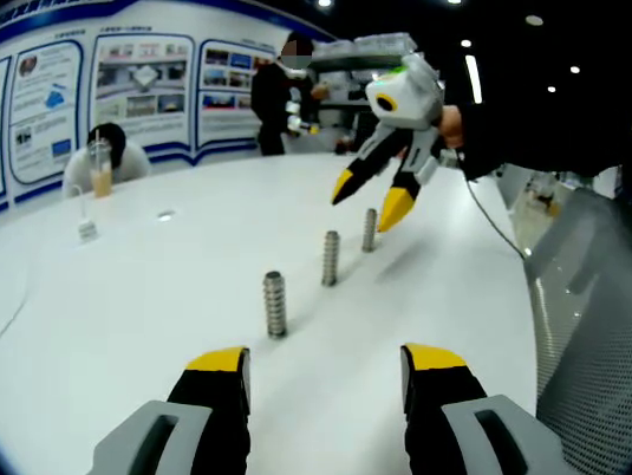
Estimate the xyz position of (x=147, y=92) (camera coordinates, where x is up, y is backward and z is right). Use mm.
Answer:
(1151, -1425, -1374)

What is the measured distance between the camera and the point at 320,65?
100.30 inches

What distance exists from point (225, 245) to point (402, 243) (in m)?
0.255

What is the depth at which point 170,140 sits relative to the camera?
1772mm

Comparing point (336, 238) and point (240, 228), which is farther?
point (240, 228)

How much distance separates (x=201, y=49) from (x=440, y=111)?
2384mm

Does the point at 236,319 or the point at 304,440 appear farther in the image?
the point at 236,319

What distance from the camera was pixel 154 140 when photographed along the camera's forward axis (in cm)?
165.3

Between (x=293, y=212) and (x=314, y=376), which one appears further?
(x=293, y=212)

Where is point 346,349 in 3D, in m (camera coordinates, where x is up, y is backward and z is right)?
(-0.087, -0.180, 0.023)

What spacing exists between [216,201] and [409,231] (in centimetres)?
39.8

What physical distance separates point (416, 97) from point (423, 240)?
22.6 cm

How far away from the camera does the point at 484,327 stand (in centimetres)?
19.0

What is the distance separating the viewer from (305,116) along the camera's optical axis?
4.921 ft

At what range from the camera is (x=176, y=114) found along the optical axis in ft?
5.654

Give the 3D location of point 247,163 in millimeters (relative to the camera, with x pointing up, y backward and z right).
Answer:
(325, -1048, -305)

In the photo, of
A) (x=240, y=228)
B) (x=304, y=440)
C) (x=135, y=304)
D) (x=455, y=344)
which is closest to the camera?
(x=304, y=440)

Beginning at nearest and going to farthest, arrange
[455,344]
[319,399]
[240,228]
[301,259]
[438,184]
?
1. [319,399]
2. [455,344]
3. [301,259]
4. [240,228]
5. [438,184]

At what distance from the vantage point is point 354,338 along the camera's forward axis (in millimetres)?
190

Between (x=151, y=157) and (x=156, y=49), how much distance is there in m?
0.964

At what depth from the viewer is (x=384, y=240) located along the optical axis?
0.365m

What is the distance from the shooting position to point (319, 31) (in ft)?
8.459

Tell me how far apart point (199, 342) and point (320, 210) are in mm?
349
